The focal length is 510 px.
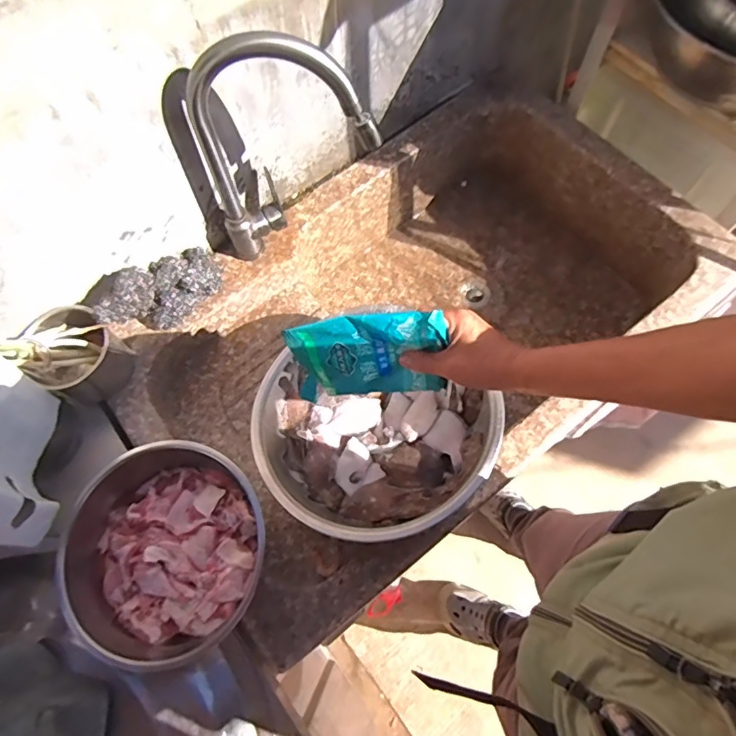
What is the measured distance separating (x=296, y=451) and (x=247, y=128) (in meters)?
0.431

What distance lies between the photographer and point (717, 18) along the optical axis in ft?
2.038

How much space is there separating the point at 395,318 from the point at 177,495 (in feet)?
1.148

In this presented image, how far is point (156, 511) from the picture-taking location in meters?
0.606

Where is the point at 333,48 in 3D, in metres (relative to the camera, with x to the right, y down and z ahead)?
(-0.045, -0.415, 0.657)

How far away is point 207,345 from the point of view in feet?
2.676

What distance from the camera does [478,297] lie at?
3.127ft

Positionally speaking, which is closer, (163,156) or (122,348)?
(163,156)

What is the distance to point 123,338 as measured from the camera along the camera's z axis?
0.746m

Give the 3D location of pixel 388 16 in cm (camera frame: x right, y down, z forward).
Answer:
(2.8, -46.9, 67.4)

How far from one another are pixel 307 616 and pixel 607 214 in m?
0.802

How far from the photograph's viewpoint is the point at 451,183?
102.9 cm

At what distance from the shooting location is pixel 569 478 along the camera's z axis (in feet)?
4.352

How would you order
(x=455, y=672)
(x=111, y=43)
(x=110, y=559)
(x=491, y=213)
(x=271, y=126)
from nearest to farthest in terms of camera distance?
(x=111, y=43)
(x=110, y=559)
(x=271, y=126)
(x=491, y=213)
(x=455, y=672)

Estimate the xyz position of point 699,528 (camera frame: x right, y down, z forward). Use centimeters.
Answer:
(19.3, 9.3, 29.5)

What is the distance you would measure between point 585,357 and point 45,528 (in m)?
0.605

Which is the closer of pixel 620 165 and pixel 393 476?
pixel 393 476

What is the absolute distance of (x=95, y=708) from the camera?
543 millimetres

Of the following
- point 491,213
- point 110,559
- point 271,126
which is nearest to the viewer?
point 110,559

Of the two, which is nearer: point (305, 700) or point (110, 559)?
point (110, 559)

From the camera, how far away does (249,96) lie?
2.062 ft

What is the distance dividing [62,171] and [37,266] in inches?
5.34

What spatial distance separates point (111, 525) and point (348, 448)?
0.304m
